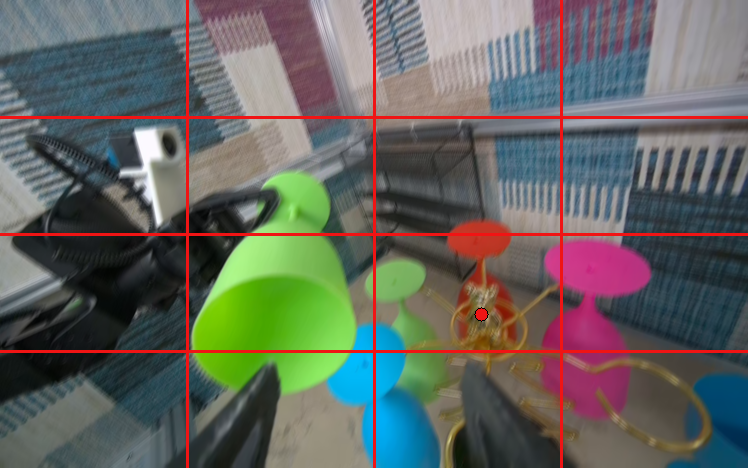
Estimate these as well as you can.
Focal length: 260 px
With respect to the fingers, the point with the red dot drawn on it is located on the right.
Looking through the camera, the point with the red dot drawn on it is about twenty-four centimetres away.
